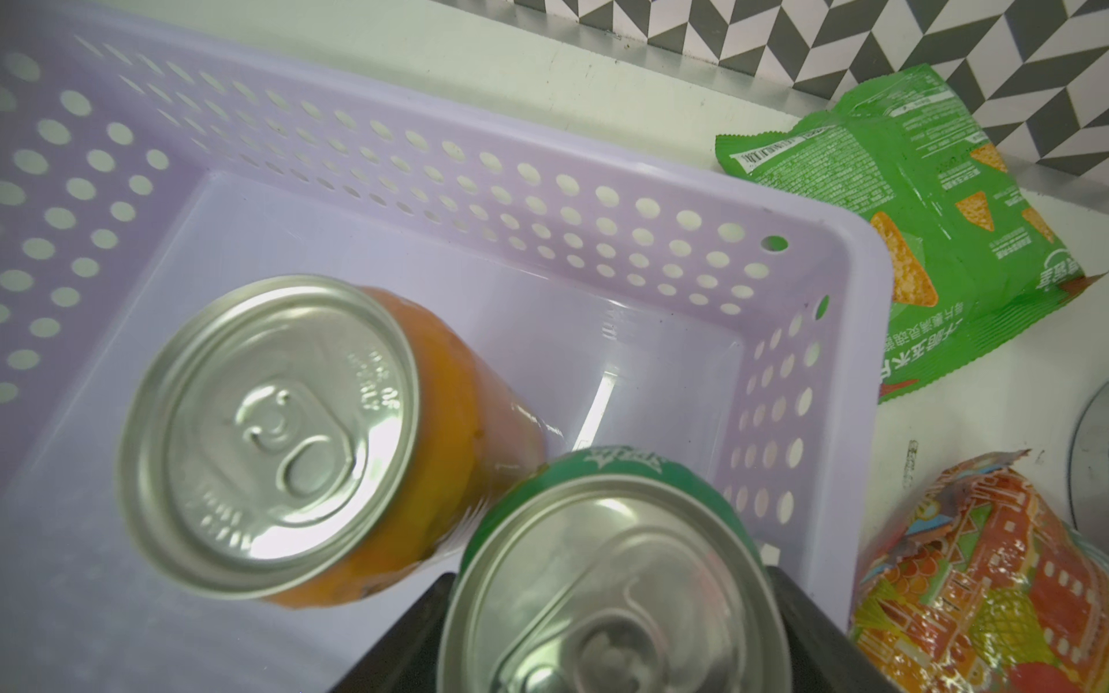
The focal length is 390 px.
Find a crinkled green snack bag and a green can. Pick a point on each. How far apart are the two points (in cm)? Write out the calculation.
Crinkled green snack bag: at (911, 229), depth ~ 18.0 cm
Green can: at (613, 576), depth ~ 6.7 cm
Difference across the image ~ 17.3 cm
Depth difference = 18.0 - 6.7 = 11.3 cm
Straight-line distance = sqrt(difference across the image**2 + depth difference**2) = sqrt(17.3**2 + 11.3**2) = 20.7 cm
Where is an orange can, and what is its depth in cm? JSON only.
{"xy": [270, 431], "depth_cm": 7.6}
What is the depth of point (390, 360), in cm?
7.8
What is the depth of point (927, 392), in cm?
18.9
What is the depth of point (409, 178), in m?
0.173
